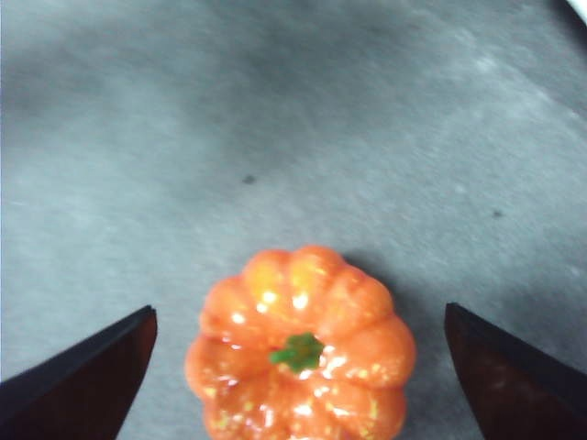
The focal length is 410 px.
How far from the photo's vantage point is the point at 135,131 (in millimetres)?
214

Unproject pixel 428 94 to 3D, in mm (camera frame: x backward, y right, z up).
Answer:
(-213, 66, 64)

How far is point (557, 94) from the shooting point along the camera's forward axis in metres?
0.211

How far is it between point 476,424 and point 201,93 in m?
0.203

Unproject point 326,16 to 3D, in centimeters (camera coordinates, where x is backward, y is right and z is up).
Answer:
(-22.8, 1.4, 11.1)

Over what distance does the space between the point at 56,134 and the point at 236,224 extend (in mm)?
107

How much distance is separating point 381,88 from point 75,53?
16.7 centimetres

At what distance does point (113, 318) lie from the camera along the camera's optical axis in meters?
0.191

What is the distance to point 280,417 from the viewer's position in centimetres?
13.0

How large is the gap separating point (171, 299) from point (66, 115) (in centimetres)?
11.4

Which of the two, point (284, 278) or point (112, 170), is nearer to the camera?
point (284, 278)

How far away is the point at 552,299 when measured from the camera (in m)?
0.186

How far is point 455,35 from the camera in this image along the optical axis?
221 millimetres

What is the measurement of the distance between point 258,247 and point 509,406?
0.417 feet

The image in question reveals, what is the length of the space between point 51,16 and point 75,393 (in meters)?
0.233

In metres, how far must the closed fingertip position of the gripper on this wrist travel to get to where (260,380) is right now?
0.030

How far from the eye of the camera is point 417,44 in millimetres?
221

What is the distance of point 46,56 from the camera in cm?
22.8

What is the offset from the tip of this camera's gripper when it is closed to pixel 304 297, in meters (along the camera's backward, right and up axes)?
(-0.019, 0.000, 0.003)

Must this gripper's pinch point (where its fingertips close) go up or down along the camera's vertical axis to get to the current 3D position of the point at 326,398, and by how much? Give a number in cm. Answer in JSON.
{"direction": "down", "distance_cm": 2.8}

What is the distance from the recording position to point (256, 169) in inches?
8.12

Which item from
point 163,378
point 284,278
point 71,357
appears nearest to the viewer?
point 71,357

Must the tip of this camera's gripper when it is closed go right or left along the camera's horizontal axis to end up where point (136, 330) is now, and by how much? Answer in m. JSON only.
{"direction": "left", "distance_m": 0.044}

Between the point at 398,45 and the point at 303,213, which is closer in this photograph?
the point at 303,213

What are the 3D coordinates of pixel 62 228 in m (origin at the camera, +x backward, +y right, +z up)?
(-0.202, -0.116, -0.005)

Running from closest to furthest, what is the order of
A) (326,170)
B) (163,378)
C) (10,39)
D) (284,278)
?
(284,278) < (163,378) < (326,170) < (10,39)

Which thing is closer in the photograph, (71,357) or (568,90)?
(71,357)
